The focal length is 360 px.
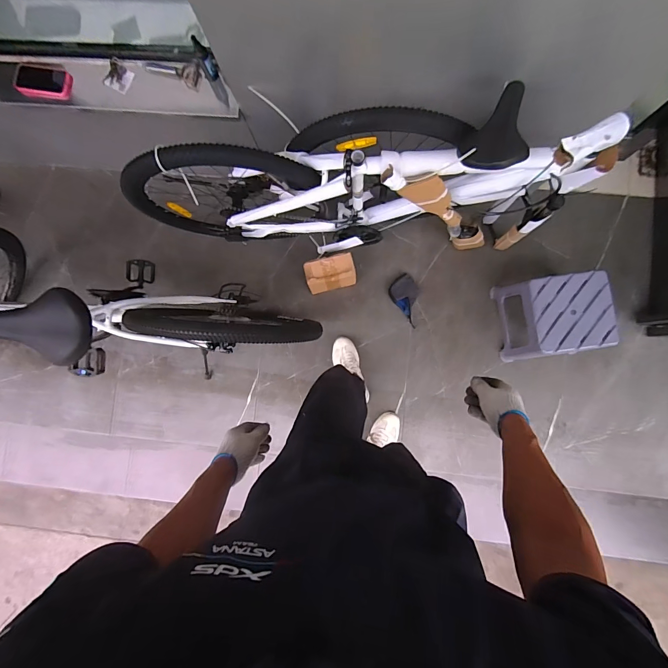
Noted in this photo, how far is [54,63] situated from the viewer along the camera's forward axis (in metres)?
1.069

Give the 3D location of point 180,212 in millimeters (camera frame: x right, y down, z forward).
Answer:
(-516, -409, 1199)

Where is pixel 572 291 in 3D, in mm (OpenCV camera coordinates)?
(765, -135, 1146)

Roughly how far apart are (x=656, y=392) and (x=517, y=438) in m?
1.226

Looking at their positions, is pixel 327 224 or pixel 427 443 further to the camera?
pixel 427 443

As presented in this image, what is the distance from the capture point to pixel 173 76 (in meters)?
1.042

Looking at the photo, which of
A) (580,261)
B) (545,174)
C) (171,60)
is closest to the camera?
(545,174)

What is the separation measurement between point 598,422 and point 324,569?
4.990 ft

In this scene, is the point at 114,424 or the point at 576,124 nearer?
the point at 576,124

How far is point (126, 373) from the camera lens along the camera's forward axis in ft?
4.938

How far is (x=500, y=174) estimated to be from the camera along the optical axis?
95.6 cm

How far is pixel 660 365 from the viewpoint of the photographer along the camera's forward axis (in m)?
1.361

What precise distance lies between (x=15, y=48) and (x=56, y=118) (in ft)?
0.730

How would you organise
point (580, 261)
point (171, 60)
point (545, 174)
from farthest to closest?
point (580, 261) > point (171, 60) > point (545, 174)

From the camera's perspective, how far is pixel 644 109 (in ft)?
4.071

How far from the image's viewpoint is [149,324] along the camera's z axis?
1.066 meters

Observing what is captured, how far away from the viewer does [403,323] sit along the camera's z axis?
1.416 metres

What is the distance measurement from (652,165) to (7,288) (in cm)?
253.4

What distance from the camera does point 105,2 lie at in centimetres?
107.5

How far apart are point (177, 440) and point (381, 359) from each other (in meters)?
0.898

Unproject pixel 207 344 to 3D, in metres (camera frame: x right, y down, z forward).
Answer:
(-0.389, 0.033, 1.098)

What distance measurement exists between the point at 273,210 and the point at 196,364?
2.393ft

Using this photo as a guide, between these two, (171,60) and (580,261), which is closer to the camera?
(171,60)
